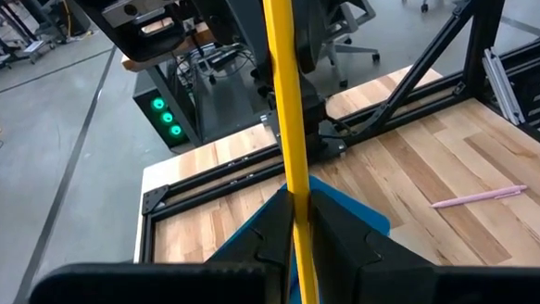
I need to know which is nearer the camera, the spot at <485, 135> or the spot at <47, 230>.
The spot at <485, 135>, it seems.

Work out whether the spot at <112, 120> or the spot at <533, 73> is the more distant one.
The spot at <112, 120>, by depth.

Give the depth of the spot at <79, 183> relative to the camera.
Approximately 2.35 m.

Find the distance between the spot at <437, 2> and the camera.
Around 2.70 m.

How far does the spot at <186, 63> lie from the point of view of this shot?
The depth is 2.74 m.

How distant is the spot at <186, 63> from the spot at <47, 230>?
Around 1.68 m.

